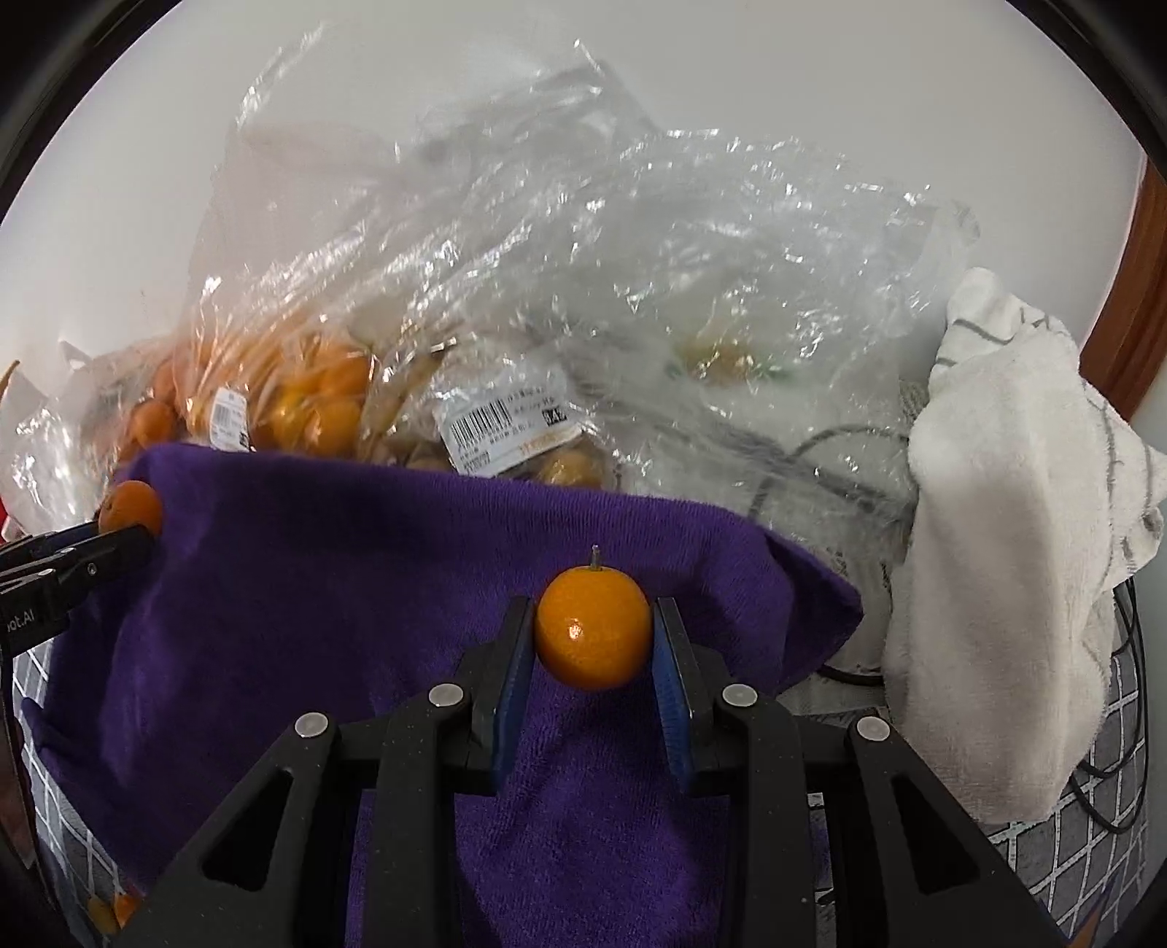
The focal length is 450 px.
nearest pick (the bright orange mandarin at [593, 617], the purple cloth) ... the bright orange mandarin
